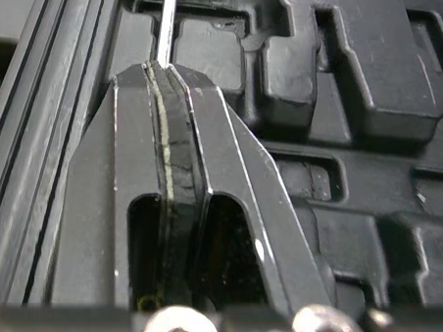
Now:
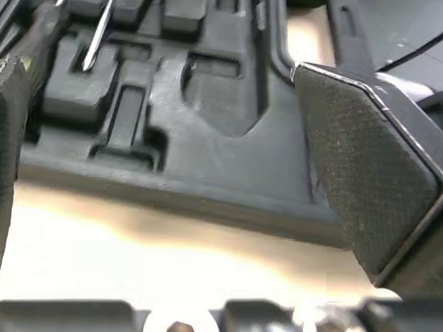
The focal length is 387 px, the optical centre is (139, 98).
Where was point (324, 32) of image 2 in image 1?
out of view
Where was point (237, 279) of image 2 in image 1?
out of view
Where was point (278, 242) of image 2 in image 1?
out of view
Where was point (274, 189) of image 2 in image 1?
out of view
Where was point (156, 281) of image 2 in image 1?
out of view
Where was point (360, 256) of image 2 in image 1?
on the gripper
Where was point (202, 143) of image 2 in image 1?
out of view
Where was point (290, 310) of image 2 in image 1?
on the gripper
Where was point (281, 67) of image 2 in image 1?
out of view
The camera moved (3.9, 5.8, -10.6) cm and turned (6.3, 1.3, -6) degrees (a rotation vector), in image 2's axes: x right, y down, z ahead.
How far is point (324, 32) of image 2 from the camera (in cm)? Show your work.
In image 1: out of view, so can't triangulate
Depth ~ 23.3 cm
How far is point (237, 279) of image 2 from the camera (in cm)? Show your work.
In image 1: out of view, so can't triangulate
Depth ~ 13.8 cm
